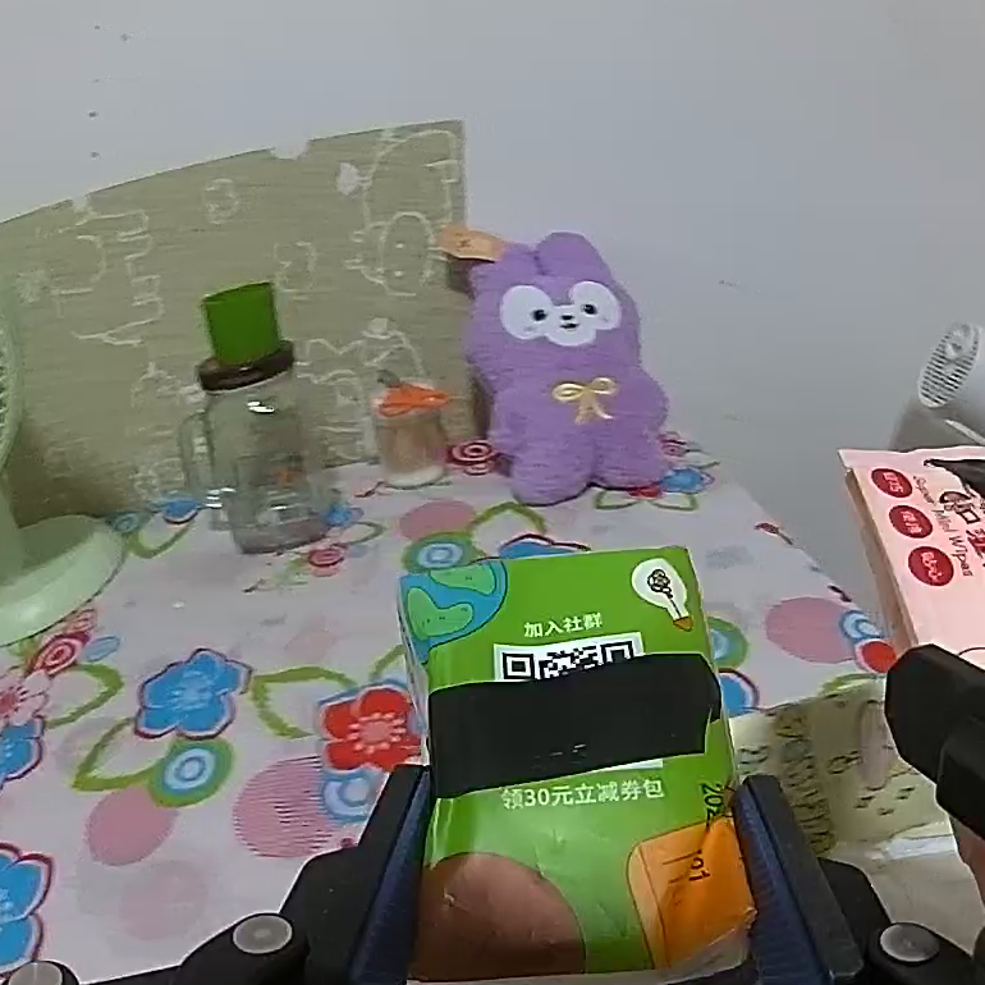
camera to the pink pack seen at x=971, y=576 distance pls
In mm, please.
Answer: 125
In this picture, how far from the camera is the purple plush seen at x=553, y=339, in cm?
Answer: 55.1
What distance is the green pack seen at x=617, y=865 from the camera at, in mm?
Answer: 100
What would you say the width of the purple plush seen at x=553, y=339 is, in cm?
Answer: 11.6
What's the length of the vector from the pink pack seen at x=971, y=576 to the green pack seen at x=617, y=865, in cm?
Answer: 7.8
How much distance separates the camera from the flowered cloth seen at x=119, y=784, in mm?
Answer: 348
